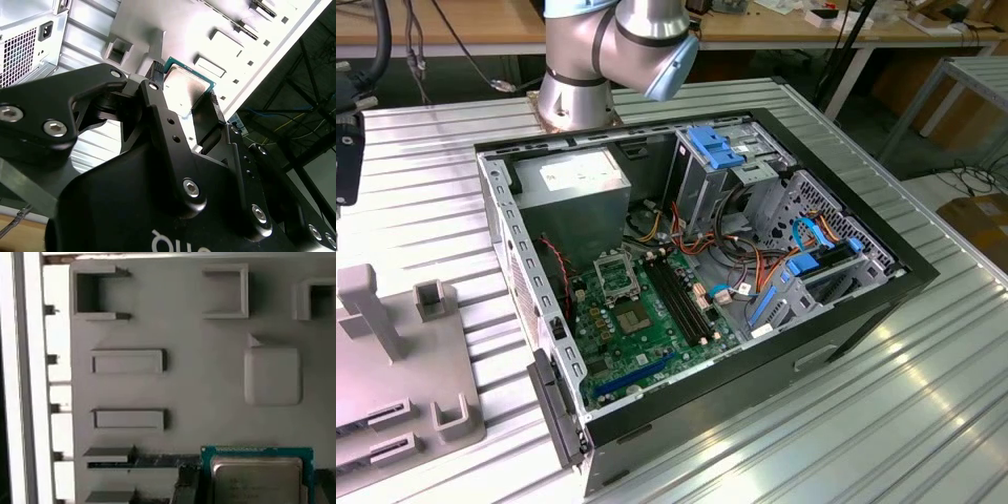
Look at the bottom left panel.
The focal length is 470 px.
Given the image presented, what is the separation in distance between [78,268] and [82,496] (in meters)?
0.182

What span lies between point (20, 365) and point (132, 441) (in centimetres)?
11.0

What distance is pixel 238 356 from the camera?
36.7 cm

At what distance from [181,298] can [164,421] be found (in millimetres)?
97

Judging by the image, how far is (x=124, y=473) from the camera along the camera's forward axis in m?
0.392

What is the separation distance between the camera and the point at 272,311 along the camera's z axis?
35.9cm

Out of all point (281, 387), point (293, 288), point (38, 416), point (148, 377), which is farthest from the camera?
point (38, 416)

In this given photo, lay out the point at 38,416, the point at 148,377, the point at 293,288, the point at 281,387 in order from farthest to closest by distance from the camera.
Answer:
the point at 38,416 → the point at 148,377 → the point at 293,288 → the point at 281,387

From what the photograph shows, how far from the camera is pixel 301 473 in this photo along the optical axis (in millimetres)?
152

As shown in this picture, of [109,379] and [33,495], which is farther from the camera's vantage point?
[33,495]

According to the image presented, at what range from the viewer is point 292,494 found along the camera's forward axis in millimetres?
153

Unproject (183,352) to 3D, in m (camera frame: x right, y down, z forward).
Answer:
(0.013, -0.020, 0.373)

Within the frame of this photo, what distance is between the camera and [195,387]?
0.375m

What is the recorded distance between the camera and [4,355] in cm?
40.1

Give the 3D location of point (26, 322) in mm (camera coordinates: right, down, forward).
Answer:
(-113, -46, 399)

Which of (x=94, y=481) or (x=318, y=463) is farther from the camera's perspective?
(x=94, y=481)

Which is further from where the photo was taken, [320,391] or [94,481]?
[94,481]

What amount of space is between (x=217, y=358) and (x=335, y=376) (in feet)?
0.309

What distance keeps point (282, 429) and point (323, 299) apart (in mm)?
107

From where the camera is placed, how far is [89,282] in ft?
1.184

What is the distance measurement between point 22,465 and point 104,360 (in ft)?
0.374

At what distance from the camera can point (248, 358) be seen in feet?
0.754

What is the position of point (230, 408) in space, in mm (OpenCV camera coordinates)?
(50, 24, 374)
